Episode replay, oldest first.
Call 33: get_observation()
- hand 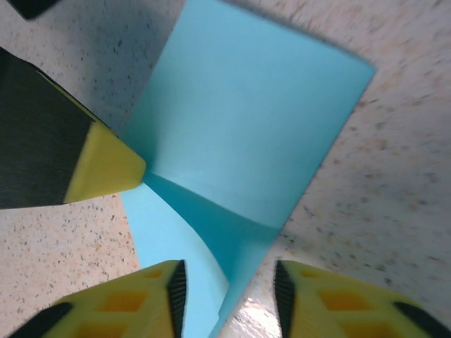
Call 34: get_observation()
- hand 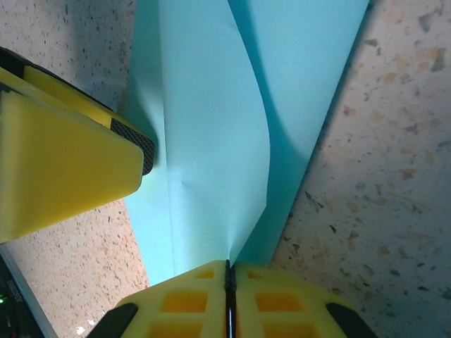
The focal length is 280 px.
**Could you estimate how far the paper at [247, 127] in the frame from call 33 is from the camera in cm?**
14.8

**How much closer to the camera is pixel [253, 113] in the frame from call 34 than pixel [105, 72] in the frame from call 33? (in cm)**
11.9

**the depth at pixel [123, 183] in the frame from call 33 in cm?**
13.3

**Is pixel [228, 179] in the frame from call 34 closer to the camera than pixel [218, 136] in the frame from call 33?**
yep

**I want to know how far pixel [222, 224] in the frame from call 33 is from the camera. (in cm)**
14.9

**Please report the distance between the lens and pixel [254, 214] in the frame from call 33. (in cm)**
14.2

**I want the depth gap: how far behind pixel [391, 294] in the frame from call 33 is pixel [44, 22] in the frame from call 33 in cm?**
17.8

